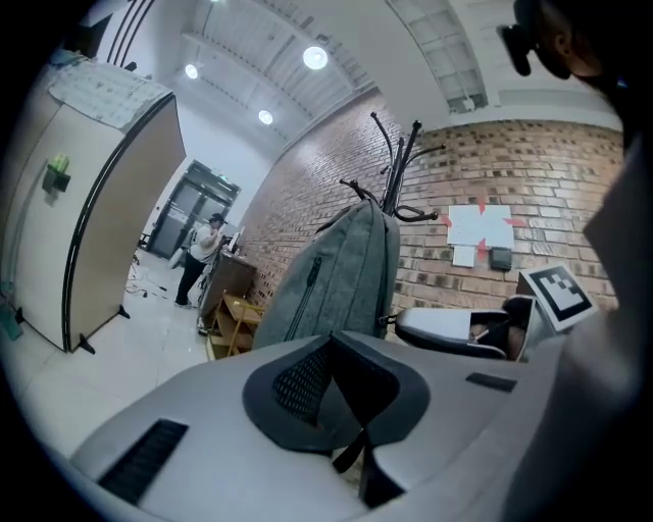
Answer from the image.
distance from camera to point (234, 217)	3.74 metres
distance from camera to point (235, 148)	3.35 metres
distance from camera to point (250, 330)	1.30 metres
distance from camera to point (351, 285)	0.18 metres
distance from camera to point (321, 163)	1.76 metres
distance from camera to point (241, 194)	3.75 metres
